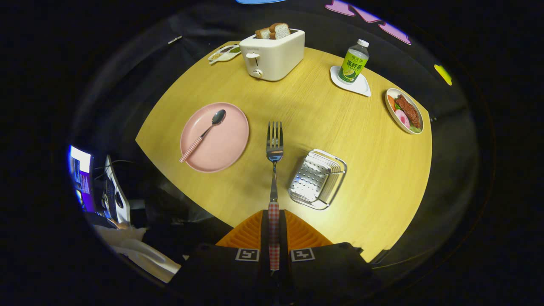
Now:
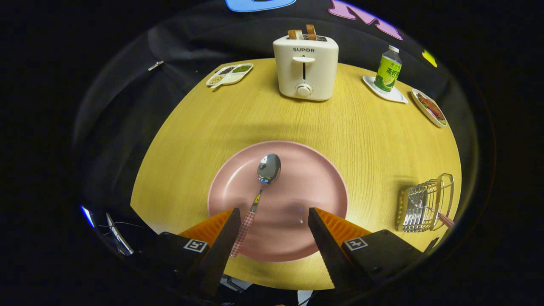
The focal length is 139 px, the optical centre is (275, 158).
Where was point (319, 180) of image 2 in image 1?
[239, 130]
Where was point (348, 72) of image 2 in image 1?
[324, 60]
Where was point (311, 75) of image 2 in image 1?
[261, 64]
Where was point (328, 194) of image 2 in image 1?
[240, 139]
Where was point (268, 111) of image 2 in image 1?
[235, 84]
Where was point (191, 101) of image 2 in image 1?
[194, 70]
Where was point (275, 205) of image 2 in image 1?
[212, 139]
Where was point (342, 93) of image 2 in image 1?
[298, 76]
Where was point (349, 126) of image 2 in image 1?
[281, 101]
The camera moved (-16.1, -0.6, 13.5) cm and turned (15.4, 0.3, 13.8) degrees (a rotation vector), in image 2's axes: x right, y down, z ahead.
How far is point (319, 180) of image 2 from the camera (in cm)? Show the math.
Match in image 1: (239, 130)
Lens distortion: too large to triangulate
Depth by eye ≈ 19.8 cm
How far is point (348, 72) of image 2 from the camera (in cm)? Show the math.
Match in image 1: (324, 60)
Lens distortion: too large to triangulate
Depth by eye ≈ 35.2 cm
